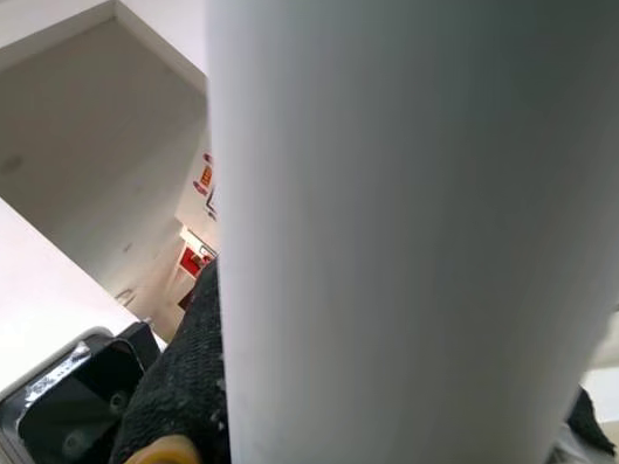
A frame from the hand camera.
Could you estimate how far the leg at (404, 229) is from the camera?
0.046 m, roughly.

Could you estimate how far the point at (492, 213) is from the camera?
0.045 m, roughly.

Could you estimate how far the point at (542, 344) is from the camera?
0.053 m, roughly.

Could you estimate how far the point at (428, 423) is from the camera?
0.056 m, roughly.

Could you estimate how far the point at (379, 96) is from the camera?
0.042 m, roughly.

